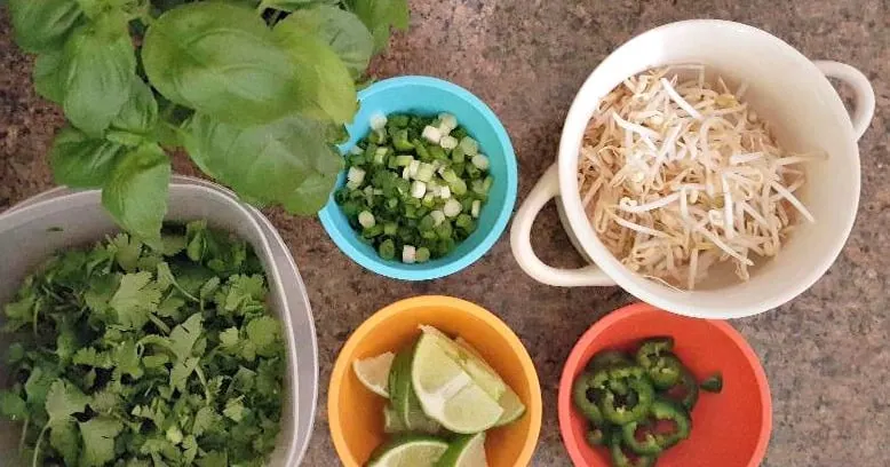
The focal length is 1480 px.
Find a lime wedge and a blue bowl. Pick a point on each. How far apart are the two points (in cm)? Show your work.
Lime wedge: at (450, 390), depth ≈ 65.0 cm
Blue bowl: at (476, 127), depth ≈ 68.0 cm
Gap across the image ≈ 11.9 cm
Depth gap = 68.0 − 65.0 = 3.0 cm
Straight-line distance = √(gap across the image² + depth gap²) = √(11.9² + 3.0²) = 12.3 cm
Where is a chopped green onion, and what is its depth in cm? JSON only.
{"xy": [414, 187], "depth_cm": 67.1}
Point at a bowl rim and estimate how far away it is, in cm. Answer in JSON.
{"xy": [613, 262], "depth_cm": 62.6}
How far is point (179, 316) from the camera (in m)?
0.651
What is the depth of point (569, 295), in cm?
70.2
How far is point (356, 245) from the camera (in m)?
0.662
